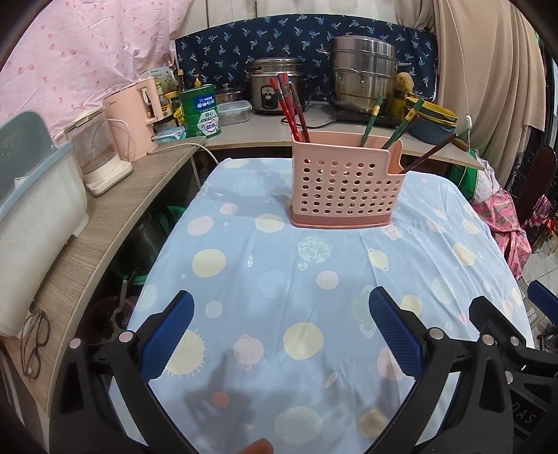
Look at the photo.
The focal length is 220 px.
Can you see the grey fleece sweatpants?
no
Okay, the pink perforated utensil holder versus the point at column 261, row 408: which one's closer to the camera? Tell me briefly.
Should be the point at column 261, row 408.
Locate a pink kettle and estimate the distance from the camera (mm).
column 134, row 121, 473 millimetres
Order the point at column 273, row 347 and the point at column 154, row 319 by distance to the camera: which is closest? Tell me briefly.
the point at column 154, row 319
